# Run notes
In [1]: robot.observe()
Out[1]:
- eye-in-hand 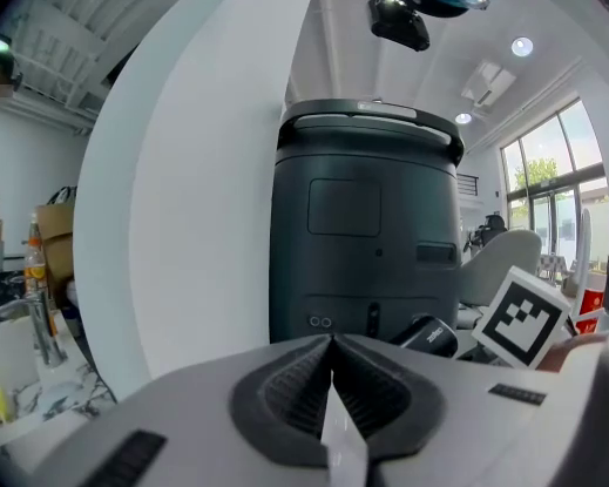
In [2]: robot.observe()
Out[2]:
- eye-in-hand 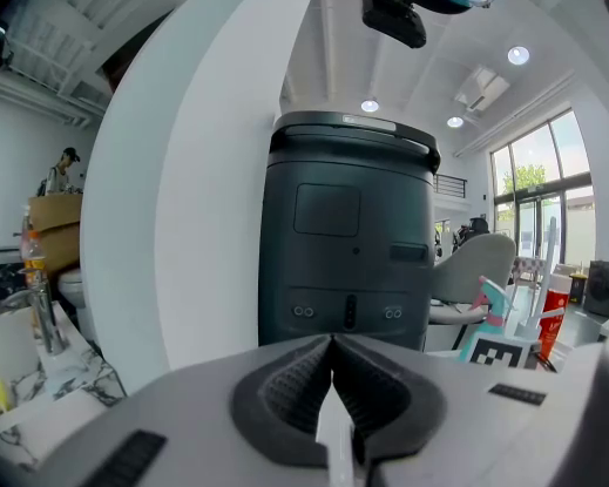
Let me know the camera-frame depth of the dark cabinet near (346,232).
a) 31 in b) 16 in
b

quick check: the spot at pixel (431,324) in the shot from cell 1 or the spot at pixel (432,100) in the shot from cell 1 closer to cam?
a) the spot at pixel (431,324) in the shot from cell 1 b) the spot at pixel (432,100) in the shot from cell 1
a

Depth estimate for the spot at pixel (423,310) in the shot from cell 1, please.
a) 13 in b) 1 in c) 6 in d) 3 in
a

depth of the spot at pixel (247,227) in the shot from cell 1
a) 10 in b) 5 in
a

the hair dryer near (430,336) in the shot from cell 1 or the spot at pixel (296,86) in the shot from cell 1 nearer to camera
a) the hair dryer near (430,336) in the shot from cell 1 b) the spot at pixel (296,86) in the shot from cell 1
a

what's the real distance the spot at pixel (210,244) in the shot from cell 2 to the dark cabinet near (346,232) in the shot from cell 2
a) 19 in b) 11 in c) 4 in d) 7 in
b

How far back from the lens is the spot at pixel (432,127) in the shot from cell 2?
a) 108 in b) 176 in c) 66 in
b

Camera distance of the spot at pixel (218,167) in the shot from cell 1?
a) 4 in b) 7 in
b

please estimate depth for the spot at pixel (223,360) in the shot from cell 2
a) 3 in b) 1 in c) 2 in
a

